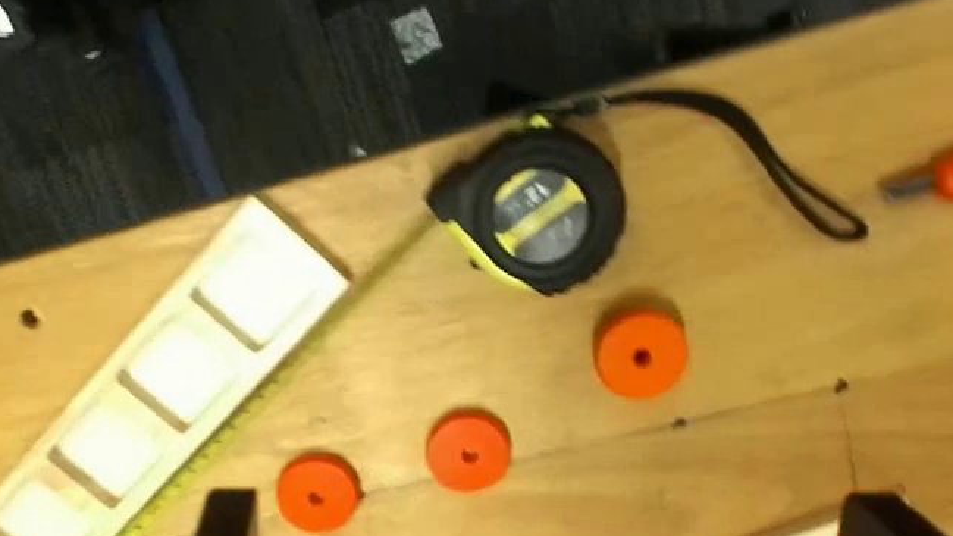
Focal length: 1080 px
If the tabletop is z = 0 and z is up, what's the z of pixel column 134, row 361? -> roughly 0.0 centimeters
